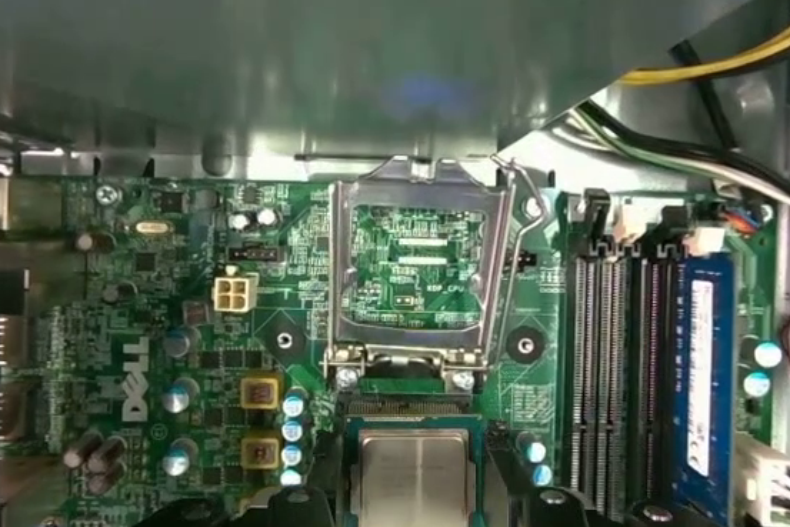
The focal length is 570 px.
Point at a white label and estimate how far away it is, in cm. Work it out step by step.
Position in the image: (703, 289)
Edge pixels: (698, 471), (702, 280)
Span in pixels = √((702 − 698)² + (471 − 280)²) = 191 px
True span ≈ 5.4 cm
Depth = focal length × true span ÷ span in pixels = 570 × 5.4 ÷ 191 = 16.1 cm
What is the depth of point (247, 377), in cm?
17.5
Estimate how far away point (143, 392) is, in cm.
17.6
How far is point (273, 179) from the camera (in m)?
0.18
